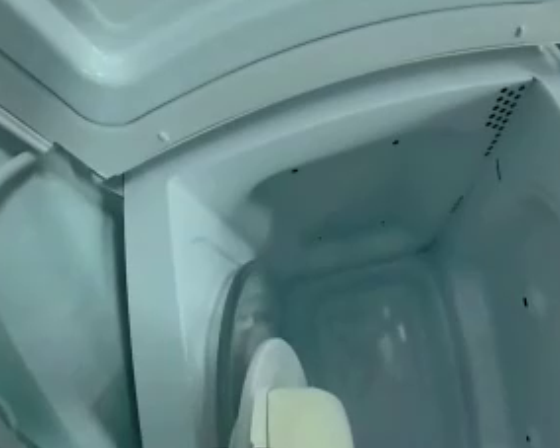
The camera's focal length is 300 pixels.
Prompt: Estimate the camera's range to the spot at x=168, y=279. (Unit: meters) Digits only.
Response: 0.123

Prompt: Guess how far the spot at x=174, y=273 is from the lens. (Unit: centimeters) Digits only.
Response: 12.4

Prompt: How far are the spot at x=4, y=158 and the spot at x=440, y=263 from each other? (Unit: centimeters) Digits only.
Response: 36.8

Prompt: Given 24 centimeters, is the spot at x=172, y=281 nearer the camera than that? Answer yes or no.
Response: Yes

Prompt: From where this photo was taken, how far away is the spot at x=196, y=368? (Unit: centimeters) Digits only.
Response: 11.1

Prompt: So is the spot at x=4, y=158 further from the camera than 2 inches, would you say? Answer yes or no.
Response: Yes

